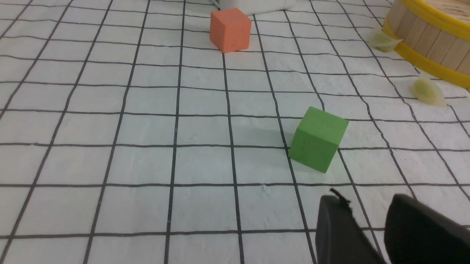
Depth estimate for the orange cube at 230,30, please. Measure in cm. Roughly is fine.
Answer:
37 centimetres
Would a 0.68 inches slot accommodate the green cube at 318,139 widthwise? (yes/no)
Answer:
No
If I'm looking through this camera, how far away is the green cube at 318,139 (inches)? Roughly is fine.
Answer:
10 inches
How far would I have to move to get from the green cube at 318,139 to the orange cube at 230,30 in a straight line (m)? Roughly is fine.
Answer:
0.18 metres
